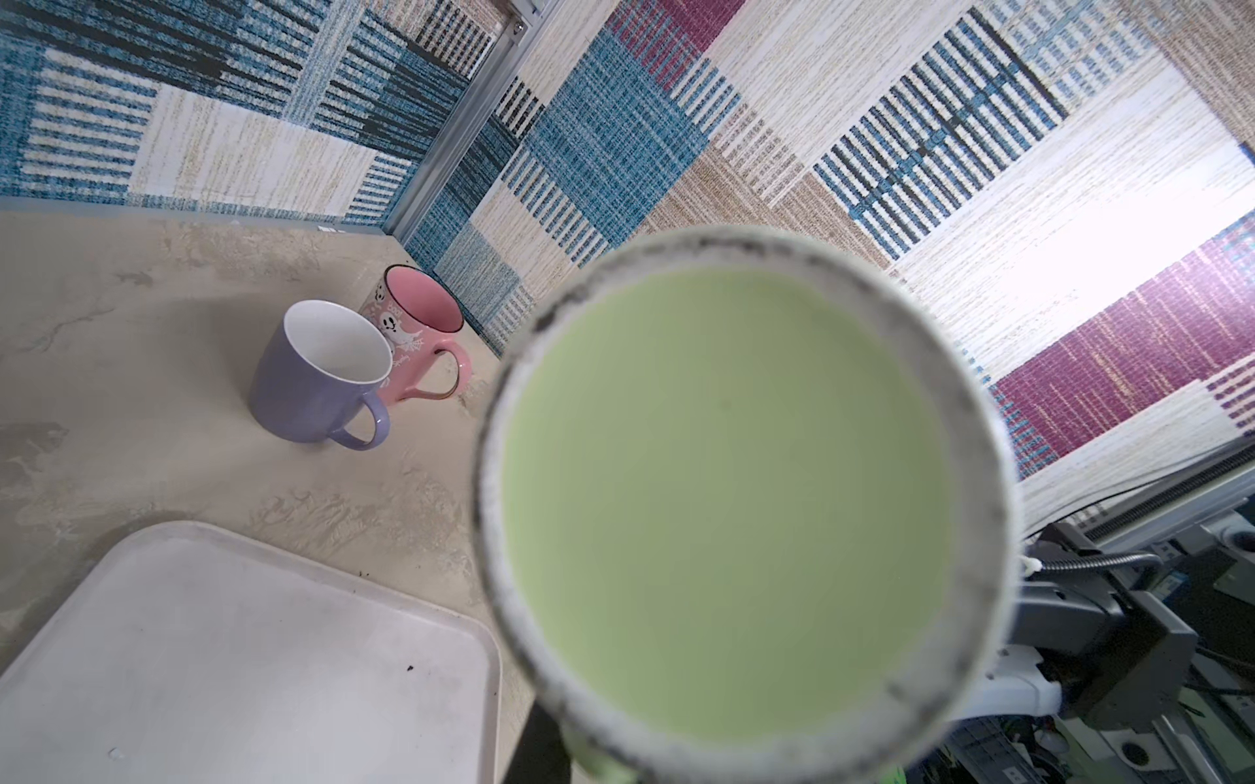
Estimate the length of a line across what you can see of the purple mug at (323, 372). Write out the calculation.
Real span ≈ 11.5 cm
Edges: (315, 441), (333, 303)
Span in pixels = √((333 - 315)² + (441 - 303)²) = 139 px
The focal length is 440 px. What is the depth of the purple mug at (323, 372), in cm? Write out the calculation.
Distance from the camera = focal length · real span / span in pixels = 440 · 11.5 / 139 = 36.4 cm
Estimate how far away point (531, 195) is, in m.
0.698
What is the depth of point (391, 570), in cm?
37.0
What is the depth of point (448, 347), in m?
0.437
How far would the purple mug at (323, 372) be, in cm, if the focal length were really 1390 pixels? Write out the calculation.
Distance from the camera = focal length · real span / span in pixels = 1390 · 11.5 / 139 = 115.0 cm
